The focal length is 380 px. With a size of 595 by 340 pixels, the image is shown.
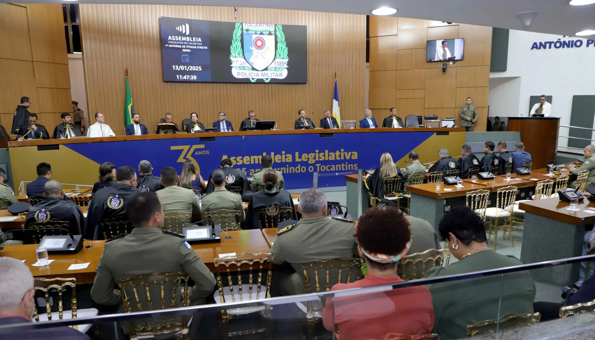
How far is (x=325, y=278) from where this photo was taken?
93.4 inches

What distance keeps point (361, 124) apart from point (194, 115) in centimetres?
427

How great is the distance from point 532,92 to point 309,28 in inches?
292

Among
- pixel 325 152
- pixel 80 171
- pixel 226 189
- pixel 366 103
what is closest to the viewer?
pixel 226 189

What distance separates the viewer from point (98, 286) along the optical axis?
2201 mm

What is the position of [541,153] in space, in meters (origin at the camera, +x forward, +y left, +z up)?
(9.98, -6.40, 0.42)

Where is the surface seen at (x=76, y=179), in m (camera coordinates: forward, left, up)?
(6.84, 3.98, -0.17)

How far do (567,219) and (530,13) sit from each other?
243 centimetres

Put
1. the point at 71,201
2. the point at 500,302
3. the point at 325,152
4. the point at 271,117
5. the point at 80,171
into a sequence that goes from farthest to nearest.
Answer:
the point at 271,117 > the point at 325,152 > the point at 80,171 > the point at 71,201 > the point at 500,302

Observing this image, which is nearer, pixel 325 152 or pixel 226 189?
pixel 226 189

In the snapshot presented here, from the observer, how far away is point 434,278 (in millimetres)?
1634

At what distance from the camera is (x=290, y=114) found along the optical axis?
1147 cm

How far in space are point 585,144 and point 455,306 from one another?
12.4 metres

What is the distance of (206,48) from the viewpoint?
10.1 m

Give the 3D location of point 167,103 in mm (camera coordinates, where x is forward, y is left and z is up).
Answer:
(10203, 3474, 1789)

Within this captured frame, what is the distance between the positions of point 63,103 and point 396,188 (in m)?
8.89

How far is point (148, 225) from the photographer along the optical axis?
2291 mm

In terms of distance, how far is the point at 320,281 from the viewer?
238 cm

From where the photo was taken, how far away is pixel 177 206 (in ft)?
12.9

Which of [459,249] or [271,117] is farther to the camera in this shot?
[271,117]

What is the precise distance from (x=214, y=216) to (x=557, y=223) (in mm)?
3488

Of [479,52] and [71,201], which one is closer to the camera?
[71,201]

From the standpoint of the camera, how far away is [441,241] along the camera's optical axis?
535 centimetres
